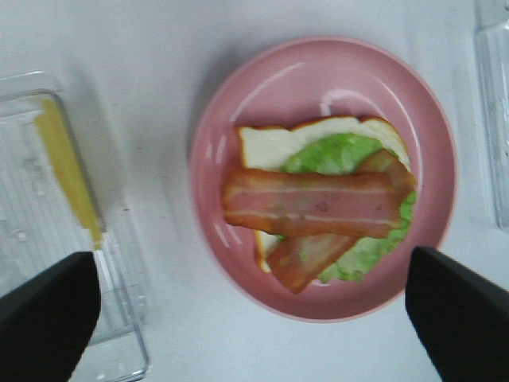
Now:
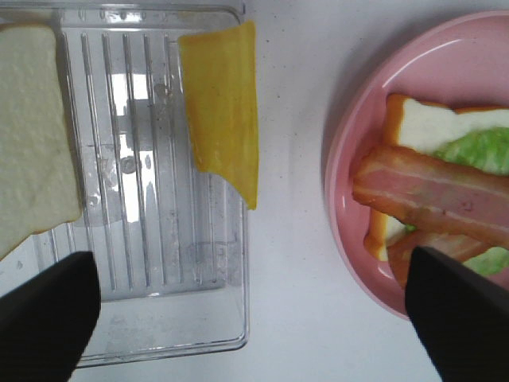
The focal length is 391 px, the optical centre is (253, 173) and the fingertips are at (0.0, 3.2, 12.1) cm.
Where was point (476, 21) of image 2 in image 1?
[287, 49]
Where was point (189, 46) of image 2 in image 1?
[43, 123]
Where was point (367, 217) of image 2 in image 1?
[250, 236]
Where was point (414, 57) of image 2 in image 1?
[249, 90]
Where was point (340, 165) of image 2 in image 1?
[207, 195]
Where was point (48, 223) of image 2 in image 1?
out of view
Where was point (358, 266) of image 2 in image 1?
[250, 283]
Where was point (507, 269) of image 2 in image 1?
[386, 256]
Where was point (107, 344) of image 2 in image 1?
out of view
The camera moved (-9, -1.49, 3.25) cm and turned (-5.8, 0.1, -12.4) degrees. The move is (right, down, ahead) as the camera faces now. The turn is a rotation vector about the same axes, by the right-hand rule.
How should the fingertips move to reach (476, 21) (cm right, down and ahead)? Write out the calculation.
Same point in image 1: (287, 49)
Lens distortion: small
Corrected for the turn = (287, 49) rotated by (5.8, -0.1, 12.4) degrees = (319, 15)
Parallax in x = 319 - 476 = -157 px
Pixels from centre = 319 - 253 = 66 px
Depth = (focal length * move right - pixels from centre * move ahead) / parallax = (391 * (-9) - 66 * 3.25) / (-157) = (-3519 - 214.5) / (-157) = -3733.5 / (-157) = 23.8 cm
Right of the camera ≈ 13.4 cm
Down from the camera ≈ -9.1 cm
Offset = (right, down, depth) - fingertips = (13.4, -9.1, 23.8) - (0.0, 3.2, 12.1) = (13.4, -12.3, 11.7) cm
If I closed now, would that point be between the fingertips? no
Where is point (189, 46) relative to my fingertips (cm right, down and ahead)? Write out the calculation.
Same point in image 1: (43, 123)
Lens distortion: small
Corrected for the turn = (43, 123) rotated by (5.8, -0.1, 12.4) degrees = (57, 37)
Parallax in x = 57 - 189 = -132 px
Pixels from centre = 57 - 253 = -196 px
Depth = (focal length * move right - pixels from centre * move ahead) / parallax = (391 * (-9) - (-196) * 3.25) / (-132) = (-3519 - (-637)) / (-132) = -2882 / (-132) = 21.8 cm
Right of the camera = (x - centre x) * depth / focal length = (189 - 253) * 21.8 / 391 = -3.6 cm
Down from the camera = (y - centre y) * depth / focal length = (46 - 173) * 21.8 / 391 = -7.1 cm
Offset = (right, down, depth) - fingertips = (-3.6, -7.1, 21.8) - (0.0, 3.2, 12.1) = (-3.6, -10.3, 9.7) cm
If I closed now, would that point be between the fingertips? no
